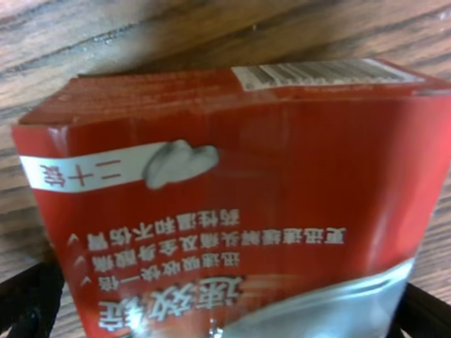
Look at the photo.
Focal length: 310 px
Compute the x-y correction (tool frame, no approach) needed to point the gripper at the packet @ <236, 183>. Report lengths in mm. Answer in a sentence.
Shift it 6 millimetres right and 47 millimetres up.
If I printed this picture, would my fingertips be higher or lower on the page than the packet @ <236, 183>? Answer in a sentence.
In the picture, the fingertips appear lower than the packet @ <236, 183>.
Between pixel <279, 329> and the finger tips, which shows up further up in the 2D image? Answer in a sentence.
The finger tips are further up in the 2D image.
